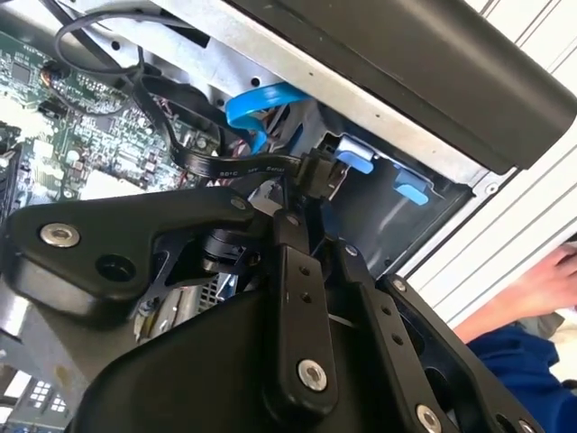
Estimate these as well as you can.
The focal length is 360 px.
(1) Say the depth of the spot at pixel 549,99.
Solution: 0.129 meters
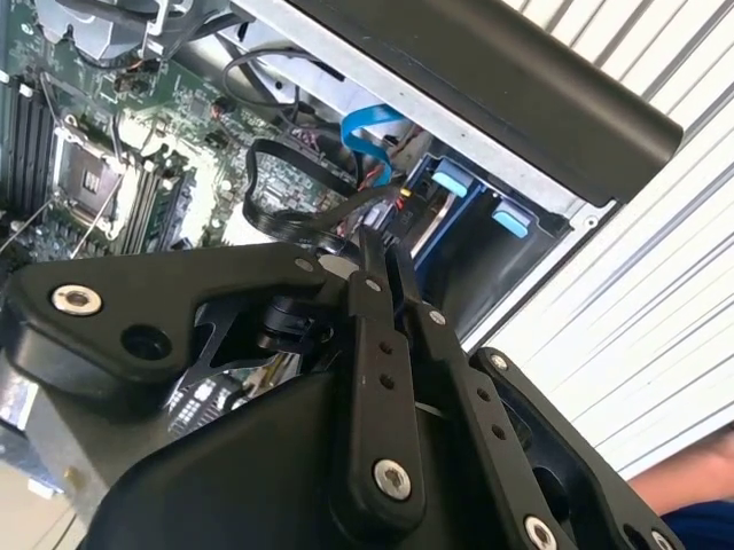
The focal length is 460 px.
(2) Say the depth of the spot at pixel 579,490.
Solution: 0.090 meters
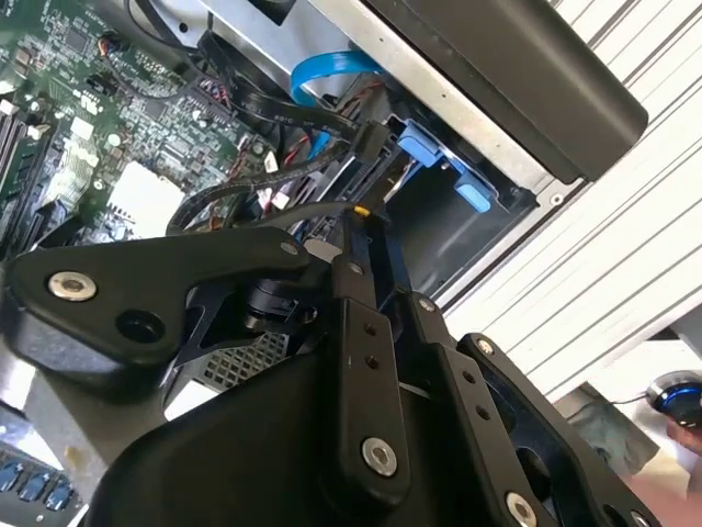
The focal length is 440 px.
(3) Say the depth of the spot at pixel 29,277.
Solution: 0.066 meters
